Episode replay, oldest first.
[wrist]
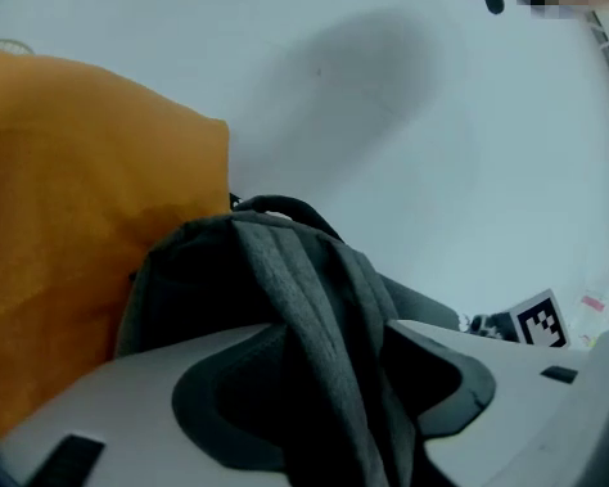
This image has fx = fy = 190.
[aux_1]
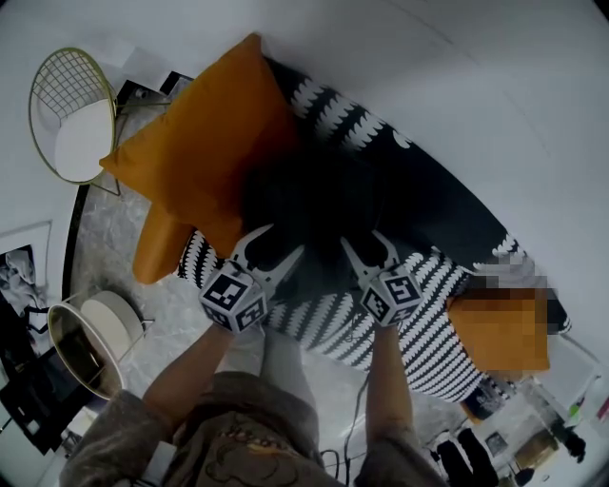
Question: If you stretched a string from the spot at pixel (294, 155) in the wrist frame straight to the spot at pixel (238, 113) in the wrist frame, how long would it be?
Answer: 0.131 m.

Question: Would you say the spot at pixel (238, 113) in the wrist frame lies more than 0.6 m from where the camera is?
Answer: No.

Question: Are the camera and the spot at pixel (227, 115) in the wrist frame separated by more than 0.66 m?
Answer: No.

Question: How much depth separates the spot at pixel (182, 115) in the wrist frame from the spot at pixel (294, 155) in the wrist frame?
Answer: 0.146 m.

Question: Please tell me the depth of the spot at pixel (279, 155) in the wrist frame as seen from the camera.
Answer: 0.333 m.

